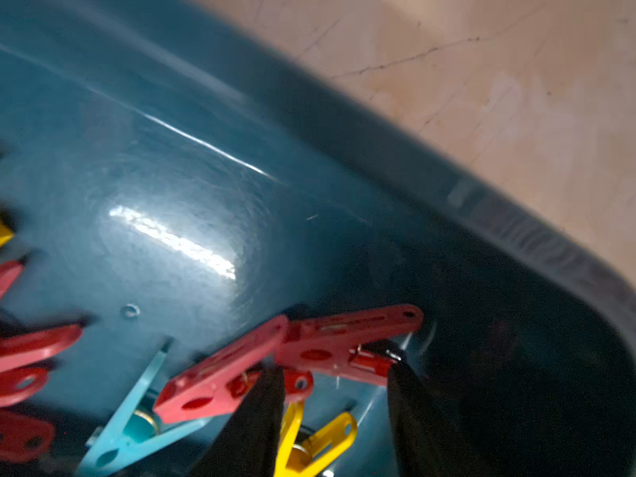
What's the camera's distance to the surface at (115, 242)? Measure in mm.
approximately 93mm
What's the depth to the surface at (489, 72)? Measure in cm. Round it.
approximately 9cm
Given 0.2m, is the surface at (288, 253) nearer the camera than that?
yes
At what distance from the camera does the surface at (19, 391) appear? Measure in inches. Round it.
approximately 4in
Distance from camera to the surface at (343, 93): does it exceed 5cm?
yes
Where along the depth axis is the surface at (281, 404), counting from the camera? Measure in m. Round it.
approximately 0.09m
